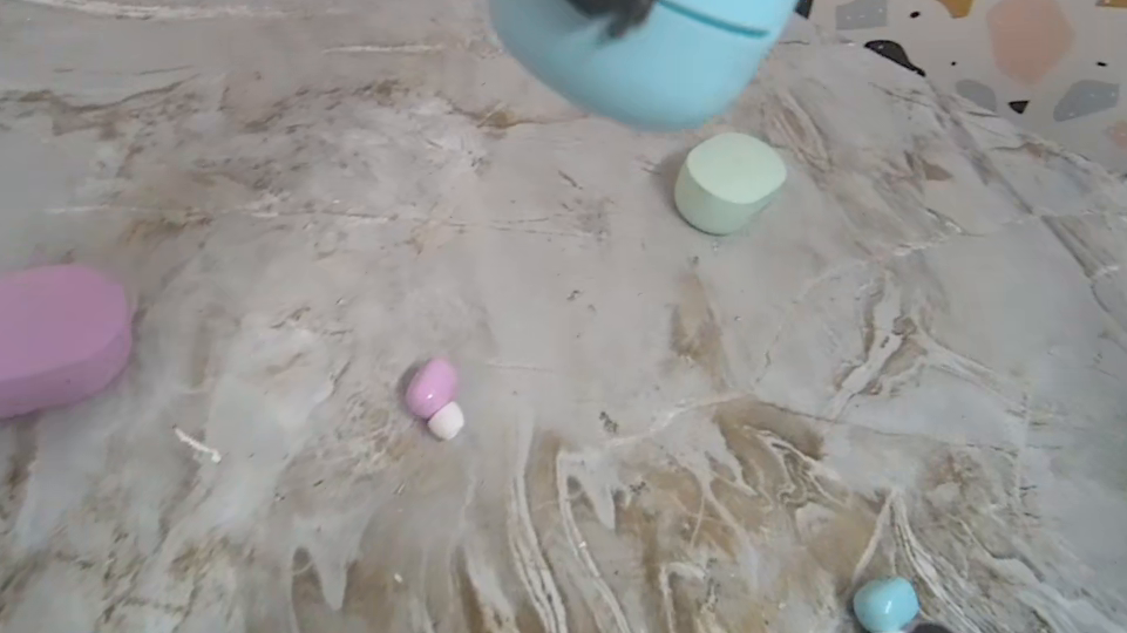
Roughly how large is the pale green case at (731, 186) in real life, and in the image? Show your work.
Actual size ~ 4.3 cm
Edge pixels: (690, 147), (758, 212)
Size in the image = sqrt((758 - 690)**2 + (212 - 147)**2) = 94 px
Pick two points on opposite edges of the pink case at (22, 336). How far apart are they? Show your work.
Actual size ~ 4.3 cm
Edge pixels: (7, 275), (41, 410)
Size in the image = sqrt((41 - 7)**2 + (410 - 275)**2) = 139 px
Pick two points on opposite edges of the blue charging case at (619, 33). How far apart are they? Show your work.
Actual size ~ 3.6 cm
Edge pixels: (505, 44), (789, 19)
Size in the image = sqrt((789 - 505)**2 + (44 - 19)**2) = 285 px
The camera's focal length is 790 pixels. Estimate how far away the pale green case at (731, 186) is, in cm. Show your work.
Distance = focal length * actual size / size in the image = 790 * 4.3 / 94 = 36.1 cm
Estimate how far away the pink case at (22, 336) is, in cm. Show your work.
Distance = focal length * actual size / size in the image = 790 * 4.3 / 139 = 24.4 cm
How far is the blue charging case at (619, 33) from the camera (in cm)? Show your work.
Distance = focal length * actual size / size in the image = 790 * 3.6 / 285 = 10.0 cm
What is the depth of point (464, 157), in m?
0.382
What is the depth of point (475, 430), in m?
0.283
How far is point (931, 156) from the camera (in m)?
0.478
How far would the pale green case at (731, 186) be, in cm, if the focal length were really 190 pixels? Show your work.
Distance = focal length * actual size / size in the image = 190 * 4.3 / 94 = 8.7 cm
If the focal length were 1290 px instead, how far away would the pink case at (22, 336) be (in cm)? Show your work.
Distance = focal length * actual size / size in the image = 1290 * 4.3 / 139 = 39.9 cm
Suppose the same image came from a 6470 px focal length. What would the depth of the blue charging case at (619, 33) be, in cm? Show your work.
Distance = focal length * actual size / size in the image = 6470 * 3.6 / 285 = 81.7 cm
